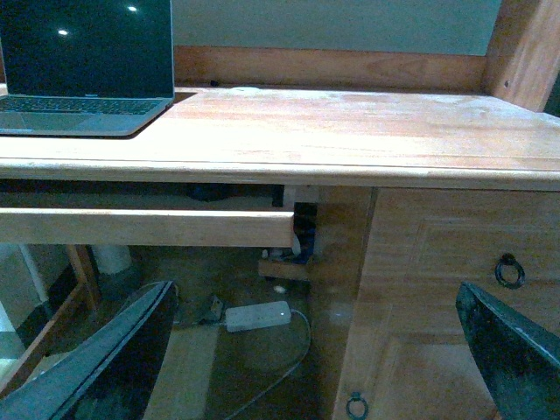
> How far should the hand move laterally to line up with the mouse seen at (211, 190)? Tell me briefly.
Should be 3 in to the left.
> Tool tip moves 24 in along its heading. Still short of the mouse seen at (211, 190) afterwards? Return a boolean.
False
